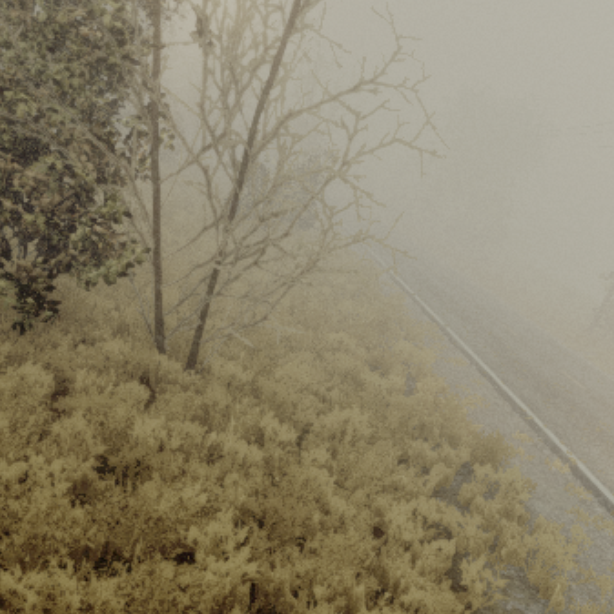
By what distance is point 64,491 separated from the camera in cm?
529

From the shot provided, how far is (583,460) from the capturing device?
407 inches

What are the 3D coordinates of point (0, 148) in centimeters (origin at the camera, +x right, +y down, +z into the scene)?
(-324, -164, 753)

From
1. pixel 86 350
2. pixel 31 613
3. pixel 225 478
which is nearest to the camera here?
pixel 31 613

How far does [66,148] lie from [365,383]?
5.52 m

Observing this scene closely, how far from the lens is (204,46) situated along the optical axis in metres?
7.95

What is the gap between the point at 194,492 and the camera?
18.4ft

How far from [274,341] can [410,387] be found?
3.10 meters

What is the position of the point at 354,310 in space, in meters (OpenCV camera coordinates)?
(1.37, 0.16, 16.21)

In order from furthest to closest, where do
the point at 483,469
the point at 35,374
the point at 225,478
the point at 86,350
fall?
the point at 86,350, the point at 483,469, the point at 35,374, the point at 225,478

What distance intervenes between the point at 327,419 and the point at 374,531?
1.86 metres

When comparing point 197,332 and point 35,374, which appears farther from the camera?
point 197,332

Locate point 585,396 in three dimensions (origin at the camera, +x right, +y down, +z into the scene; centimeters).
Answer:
(785, 246, 1519)

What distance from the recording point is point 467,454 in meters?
8.24

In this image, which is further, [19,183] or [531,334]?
[531,334]

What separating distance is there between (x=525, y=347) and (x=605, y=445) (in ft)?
26.3

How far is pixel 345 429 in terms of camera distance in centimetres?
849

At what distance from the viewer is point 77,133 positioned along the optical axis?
7.99 m

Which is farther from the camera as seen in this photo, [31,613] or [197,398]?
[197,398]

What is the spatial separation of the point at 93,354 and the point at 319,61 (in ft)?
99.3

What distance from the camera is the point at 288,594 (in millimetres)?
4955

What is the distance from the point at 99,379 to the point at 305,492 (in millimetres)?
3083
